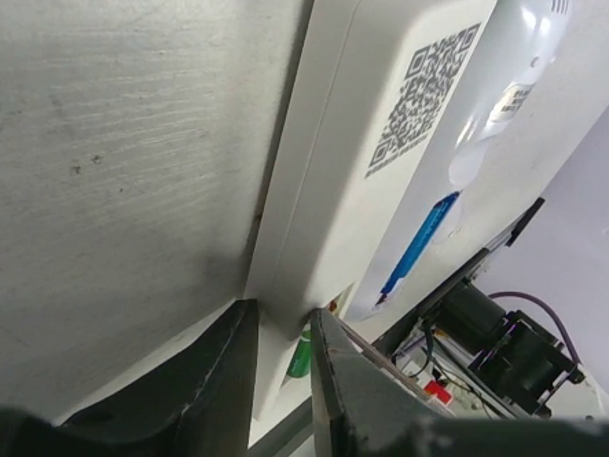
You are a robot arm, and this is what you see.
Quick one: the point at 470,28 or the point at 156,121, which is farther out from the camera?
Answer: the point at 470,28
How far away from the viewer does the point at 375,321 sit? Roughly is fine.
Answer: 0.37 meters
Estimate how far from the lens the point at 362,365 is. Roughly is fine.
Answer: 0.10 meters
